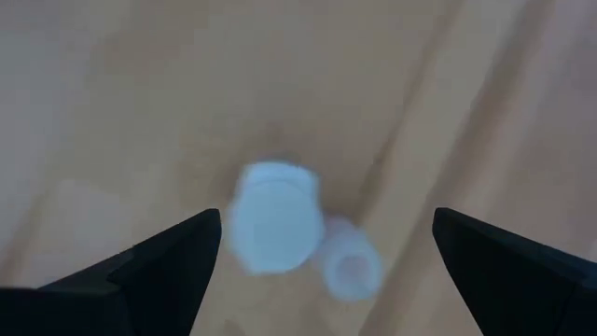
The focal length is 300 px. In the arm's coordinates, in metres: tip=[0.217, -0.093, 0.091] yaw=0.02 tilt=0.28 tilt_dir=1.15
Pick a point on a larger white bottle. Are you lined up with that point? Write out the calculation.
Larger white bottle: pixel (273, 229)
Going straight down, the gripper lands at: (321, 213)
Offset right in the image ≈ -0.020 m
Offset up in the image ≈ -0.005 m
Image right, in the arm's axes = (cos(yaw), sin(yaw)) = (cos(0.02), sin(0.02)) = (1.000, 0.020)
Image up, in the arm's axes = (-sin(yaw), cos(yaw)) = (-0.020, 1.000)
Move = offset right × image right + offset up × image up = -0.020 × (1.000, 0.020) + (-0.005) × (-0.020, 1.000) = (-0.020, -0.005) m
New position = tip + move = (0.217, -0.093) + (-0.020, -0.005) = (0.197, -0.098) m
Distance to move = √((-0.020)² + (-0.005)²) = 0.021 m
Lined up (within 0.02 m)? 0.021 ≥ 0.02, so no
